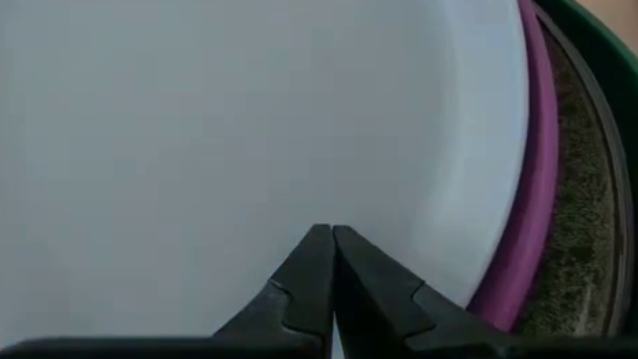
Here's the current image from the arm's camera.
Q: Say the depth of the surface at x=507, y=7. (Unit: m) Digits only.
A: 0.105
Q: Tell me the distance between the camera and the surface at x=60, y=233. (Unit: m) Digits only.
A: 0.122
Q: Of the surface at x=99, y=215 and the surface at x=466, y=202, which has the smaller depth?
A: surface at x=466, y=202
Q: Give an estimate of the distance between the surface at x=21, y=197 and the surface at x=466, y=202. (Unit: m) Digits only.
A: 0.122
